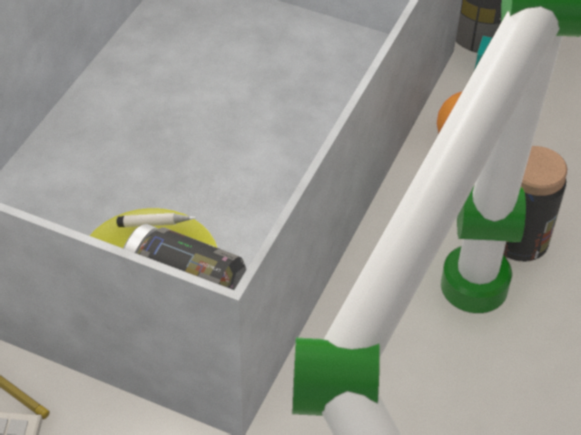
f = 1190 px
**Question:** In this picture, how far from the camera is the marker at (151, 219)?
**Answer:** Close to 1.24 m.

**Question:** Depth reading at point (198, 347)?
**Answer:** Somewhere near 1.03 m.

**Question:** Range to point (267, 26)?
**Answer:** Somewhere near 1.50 m.

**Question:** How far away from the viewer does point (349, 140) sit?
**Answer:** Somewhere near 1.12 m.

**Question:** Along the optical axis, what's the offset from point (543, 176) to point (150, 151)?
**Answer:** by 0.18 m

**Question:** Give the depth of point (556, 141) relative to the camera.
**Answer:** Close to 1.38 m.

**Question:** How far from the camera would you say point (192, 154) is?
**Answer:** 1.35 m, roughly.

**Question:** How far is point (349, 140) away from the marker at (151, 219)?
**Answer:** Just about 0.25 m.

